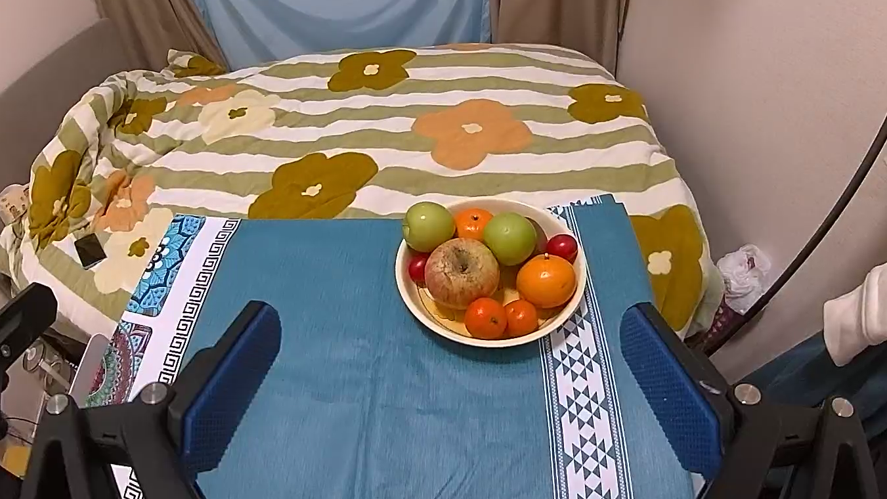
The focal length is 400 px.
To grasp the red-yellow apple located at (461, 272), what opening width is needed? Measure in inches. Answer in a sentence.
The physical width of the red-yellow apple located at (461, 272) comes out to 2.8 inches.

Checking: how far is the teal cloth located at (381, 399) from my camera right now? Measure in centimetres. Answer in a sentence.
The teal cloth located at (381, 399) lies at roughly 34.0 centimetres from the camera.

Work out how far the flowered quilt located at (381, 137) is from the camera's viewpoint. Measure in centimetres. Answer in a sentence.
The depth of the flowered quilt located at (381, 137) is 97.5 centimetres.

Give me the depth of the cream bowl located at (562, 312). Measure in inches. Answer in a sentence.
Looking through the camera, the cream bowl located at (562, 312) is about 15.0 inches away.

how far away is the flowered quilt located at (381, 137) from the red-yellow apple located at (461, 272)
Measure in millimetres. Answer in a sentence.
The 3D distance between the red-yellow apple located at (461, 272) and the flowered quilt located at (381, 137) comes to 659 millimetres.

